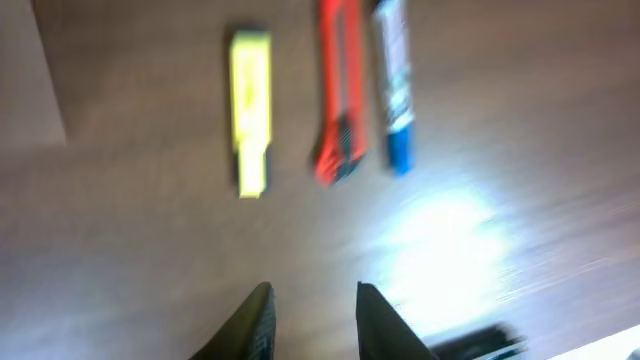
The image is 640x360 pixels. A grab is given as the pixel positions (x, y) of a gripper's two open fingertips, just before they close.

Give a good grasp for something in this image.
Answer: [[219, 119], [282, 119]]

